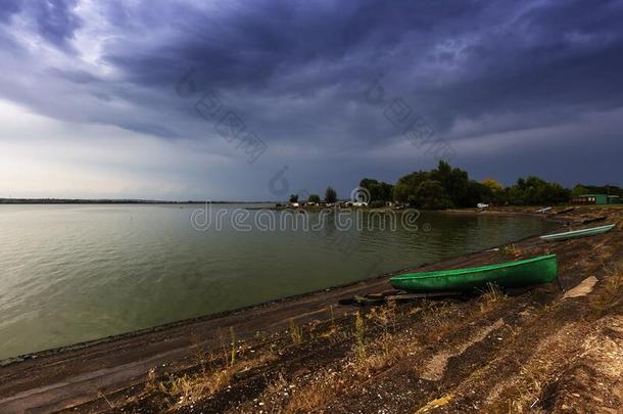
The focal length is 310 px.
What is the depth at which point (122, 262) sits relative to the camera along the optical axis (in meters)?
30.5

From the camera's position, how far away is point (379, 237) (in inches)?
1976

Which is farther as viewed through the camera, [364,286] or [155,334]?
[364,286]

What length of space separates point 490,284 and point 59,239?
54.8 metres

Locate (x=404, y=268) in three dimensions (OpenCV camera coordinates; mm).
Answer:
(8221, 5391, 27562)

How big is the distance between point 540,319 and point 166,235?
54.1m

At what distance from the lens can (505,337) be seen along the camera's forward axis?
8.80m

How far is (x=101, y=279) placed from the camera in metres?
24.3

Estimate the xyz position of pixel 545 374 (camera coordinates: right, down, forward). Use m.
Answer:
(4.80, 3.43, 6.42)

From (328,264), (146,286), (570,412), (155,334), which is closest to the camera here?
(570,412)

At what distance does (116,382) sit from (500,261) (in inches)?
1041

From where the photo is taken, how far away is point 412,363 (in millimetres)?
7707

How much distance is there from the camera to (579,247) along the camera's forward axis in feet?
83.1

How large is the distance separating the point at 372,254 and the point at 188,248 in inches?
891

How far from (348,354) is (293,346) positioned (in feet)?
7.41

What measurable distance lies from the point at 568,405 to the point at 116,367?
12.5 meters

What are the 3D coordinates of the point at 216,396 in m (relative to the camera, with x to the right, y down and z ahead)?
(-2.27, 4.49, 7.44)

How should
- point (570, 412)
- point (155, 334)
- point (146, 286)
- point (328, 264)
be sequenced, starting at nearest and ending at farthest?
point (570, 412)
point (155, 334)
point (146, 286)
point (328, 264)

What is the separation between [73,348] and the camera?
1339cm

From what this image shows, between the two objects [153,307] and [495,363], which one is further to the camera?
[153,307]

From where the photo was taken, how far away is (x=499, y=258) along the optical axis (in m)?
26.6

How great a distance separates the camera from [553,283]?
47.3ft
